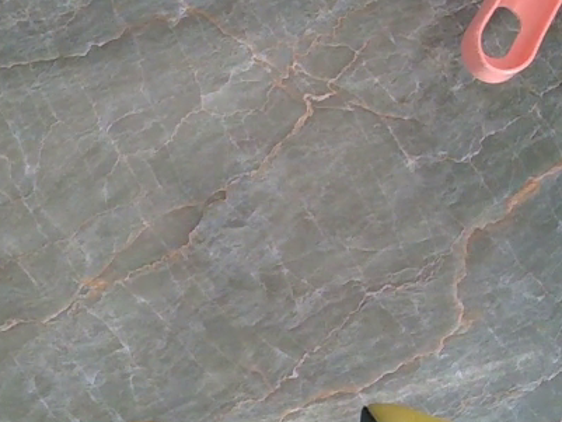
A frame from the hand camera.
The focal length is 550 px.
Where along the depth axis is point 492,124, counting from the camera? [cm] 25.5 cm
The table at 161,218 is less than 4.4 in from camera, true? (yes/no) no
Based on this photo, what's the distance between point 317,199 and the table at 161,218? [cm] 6.9 cm
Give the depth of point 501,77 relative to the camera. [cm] 21.2 cm
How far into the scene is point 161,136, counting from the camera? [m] 0.237 m
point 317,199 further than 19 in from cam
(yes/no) no
